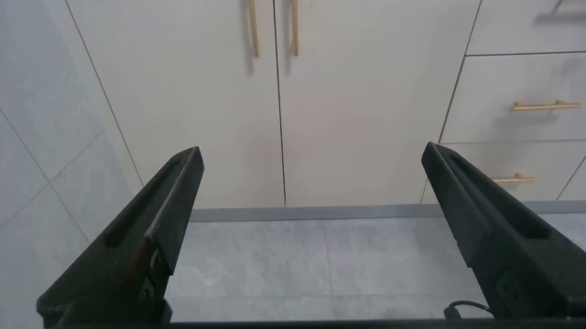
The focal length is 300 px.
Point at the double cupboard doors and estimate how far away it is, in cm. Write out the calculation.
Pixel: (274, 91)
Edge pixels: (111, 104), (448, 104)
Span in pixels = 448 - 111 = 337 px
Actual span ~ 80.7 cm
Depth = focal length * actual span / span in pixels = 300 * 80.7 / 337 = 71.8 cm
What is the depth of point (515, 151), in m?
0.80
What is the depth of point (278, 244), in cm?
95.4
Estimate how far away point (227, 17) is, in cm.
59.6
